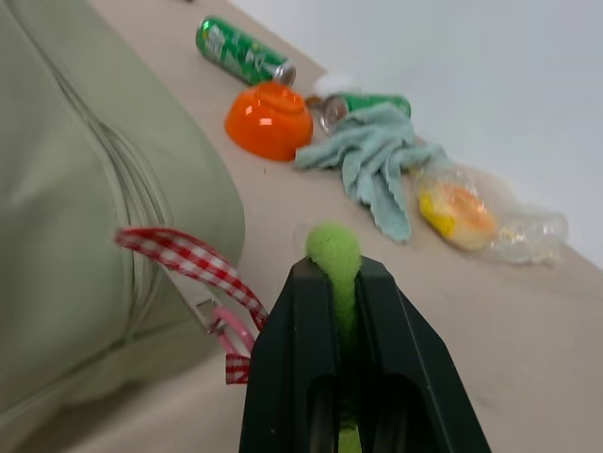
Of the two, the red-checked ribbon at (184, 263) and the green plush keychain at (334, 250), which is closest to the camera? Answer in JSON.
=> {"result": "green plush keychain"}
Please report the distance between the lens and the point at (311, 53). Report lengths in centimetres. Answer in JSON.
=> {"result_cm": 69.5}
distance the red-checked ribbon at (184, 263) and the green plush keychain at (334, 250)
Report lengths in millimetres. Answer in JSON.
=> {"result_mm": 48}
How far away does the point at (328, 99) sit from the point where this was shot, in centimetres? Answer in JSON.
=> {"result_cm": 52.2}
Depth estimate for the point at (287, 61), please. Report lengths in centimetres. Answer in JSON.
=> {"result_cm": 51.5}
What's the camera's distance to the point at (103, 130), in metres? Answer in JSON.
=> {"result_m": 0.143}
